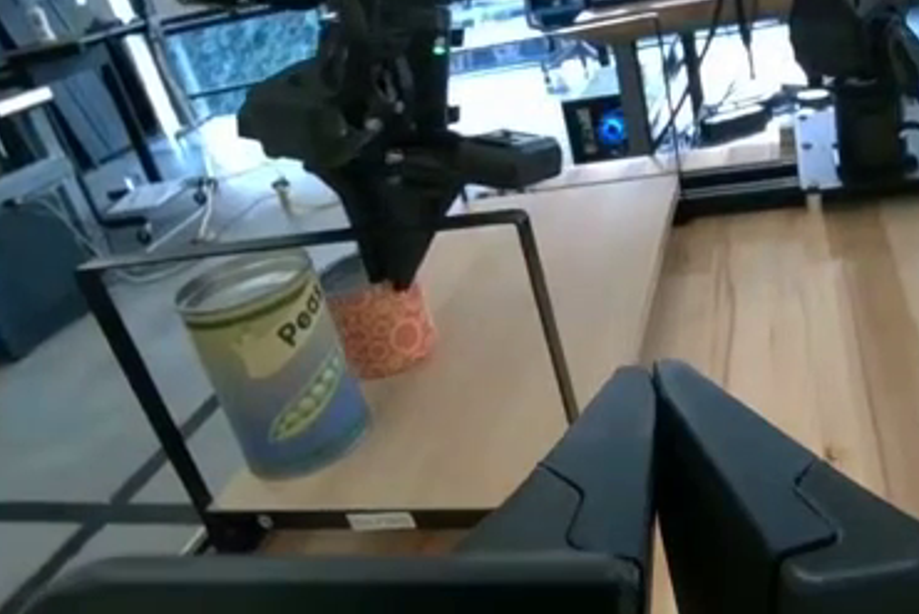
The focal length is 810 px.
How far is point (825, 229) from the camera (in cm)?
64.4
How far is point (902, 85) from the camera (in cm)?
64.0
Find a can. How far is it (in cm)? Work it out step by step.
Pixel: (252, 307)
Edges: (234, 261), (324, 463)
Span in the image = sqrt((324 - 234)^2 + (463 - 261)^2) = 221 px
Real span: about 11.1 cm
Distance from the camera = focal length * real span / span in the image = 810 * 11.1 / 221 = 40.7 cm
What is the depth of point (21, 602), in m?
1.659
